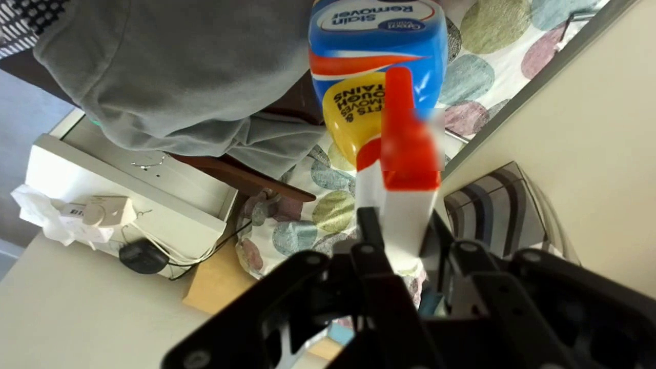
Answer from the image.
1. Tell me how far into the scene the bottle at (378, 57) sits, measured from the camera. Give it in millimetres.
215 mm
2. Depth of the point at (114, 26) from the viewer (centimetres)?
38.5 cm
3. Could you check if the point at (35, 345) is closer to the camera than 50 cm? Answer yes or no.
no
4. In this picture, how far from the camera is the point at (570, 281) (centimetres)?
10.7 cm
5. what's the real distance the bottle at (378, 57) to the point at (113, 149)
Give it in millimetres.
931 mm
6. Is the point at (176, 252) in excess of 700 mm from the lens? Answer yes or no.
yes
